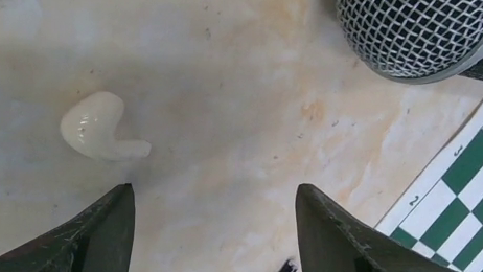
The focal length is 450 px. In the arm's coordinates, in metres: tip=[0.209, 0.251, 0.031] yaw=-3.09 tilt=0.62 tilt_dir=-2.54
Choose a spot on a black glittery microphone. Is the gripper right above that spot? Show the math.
Black glittery microphone: pixel (443, 18)
Going straight down, the gripper lands at: (190, 164)
Offset right in the image ≈ 0.054 m
Offset up in the image ≈ 0.058 m
Image right, in the arm's axes = (cos(yaw), sin(yaw)) = (cos(-3.09), sin(-3.09)) = (-0.999, -0.052)
Image up, in the arm's axes = (-sin(yaw), cos(yaw)) = (0.052, -0.999)
Move = offset right · image right + offset up · image up = 0.054 · (-0.999, -0.052) + 0.058 · (0.052, -0.999) = (-0.051, -0.061) m
Goal = tip + move = (0.209, 0.251) + (-0.051, -0.061) = (0.158, 0.190) m
Distance to move = √((-0.051)² + (-0.061)²) = 0.080 m
Lined up (within 0.02 m)? 0.080 ≥ 0.02, so no
